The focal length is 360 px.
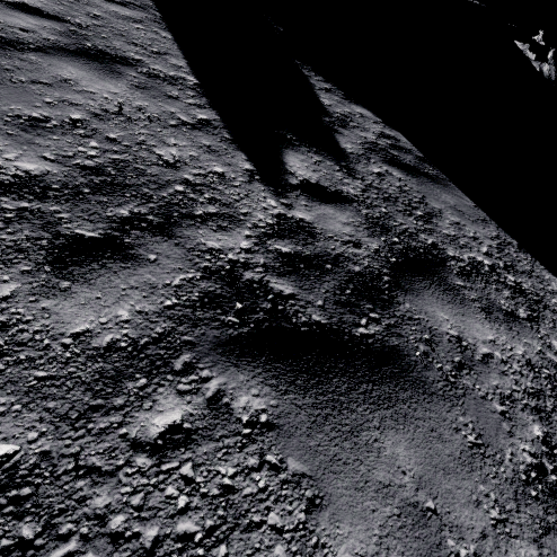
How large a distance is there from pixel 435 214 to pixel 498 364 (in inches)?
86.2

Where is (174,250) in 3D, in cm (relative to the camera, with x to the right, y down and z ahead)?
(-67, -19, 229)

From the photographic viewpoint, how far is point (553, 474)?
2294mm

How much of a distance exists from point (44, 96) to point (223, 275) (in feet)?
7.62

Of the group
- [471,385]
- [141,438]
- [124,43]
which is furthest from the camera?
[124,43]

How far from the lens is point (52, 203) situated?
2.15 meters

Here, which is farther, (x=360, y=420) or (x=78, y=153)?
(x=78, y=153)

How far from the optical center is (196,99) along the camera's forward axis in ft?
13.4

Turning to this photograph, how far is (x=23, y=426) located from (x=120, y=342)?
477mm

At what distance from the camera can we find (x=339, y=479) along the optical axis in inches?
68.4

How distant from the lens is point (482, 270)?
390 centimetres

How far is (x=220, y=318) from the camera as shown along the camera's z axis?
6.79 ft

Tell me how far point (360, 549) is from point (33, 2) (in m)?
6.29

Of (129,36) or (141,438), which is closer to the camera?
(141,438)

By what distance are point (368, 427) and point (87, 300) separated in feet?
5.20

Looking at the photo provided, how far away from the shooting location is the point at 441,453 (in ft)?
6.76

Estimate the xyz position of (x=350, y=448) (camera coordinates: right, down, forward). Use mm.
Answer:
(351, 822, 1862)

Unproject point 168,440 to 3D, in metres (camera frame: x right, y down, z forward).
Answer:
(-0.45, 0.66, 1.55)

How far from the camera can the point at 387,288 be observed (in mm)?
2948

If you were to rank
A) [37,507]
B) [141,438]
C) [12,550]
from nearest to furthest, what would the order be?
[12,550] < [37,507] < [141,438]

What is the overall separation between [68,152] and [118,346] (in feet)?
5.49

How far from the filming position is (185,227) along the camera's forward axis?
2.48m

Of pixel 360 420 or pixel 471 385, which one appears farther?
pixel 471 385
